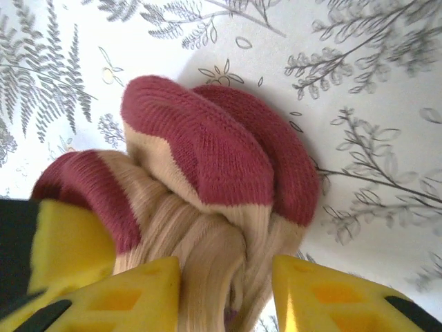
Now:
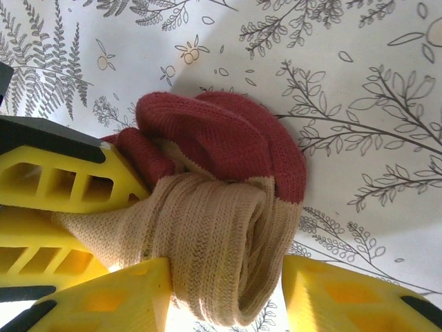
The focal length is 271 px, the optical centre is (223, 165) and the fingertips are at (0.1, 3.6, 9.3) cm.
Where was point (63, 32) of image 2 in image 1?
[59, 34]
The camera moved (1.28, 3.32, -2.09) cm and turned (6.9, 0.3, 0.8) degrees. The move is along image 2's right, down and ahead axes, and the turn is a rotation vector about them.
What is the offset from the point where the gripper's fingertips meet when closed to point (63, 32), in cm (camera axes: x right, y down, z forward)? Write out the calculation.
In image 1: (59, 34)
Lens distortion: small
Corrected for the turn = (59, 34) rotated by (-6.9, -0.3, -0.8) degrees = (63, 74)
Disparity in y = 74 - 32 = 42 px
Pixels from centre = 74 - 165 = -91 px
Depth = (focal length * move down - pixels from centre * move ahead) / disparity = (271 * 3.32 - (-91) * (-2.09)) / 42 = (899.72 - 190.19) / 42 = 709.53 / 42 = 16.9 cm
Right of the camera ~ -10.1 cm
Down from the camera ~ -8.4 cm
Offset = (right, down, depth) - fingertips = (-10.1, -8.4, 16.9) - (0.1, 3.6, 9.3) = (-10.2, -12.0, 7.6) cm
Would closing now pinch that exact spot? no
